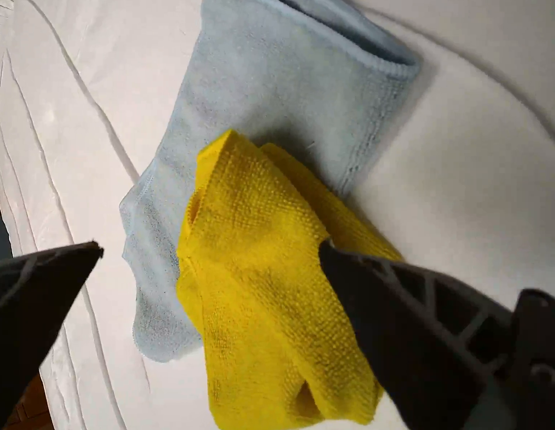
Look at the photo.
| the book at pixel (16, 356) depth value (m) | Not in frame |
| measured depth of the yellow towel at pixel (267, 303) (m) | 0.16 |
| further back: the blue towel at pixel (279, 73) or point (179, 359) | point (179, 359) |
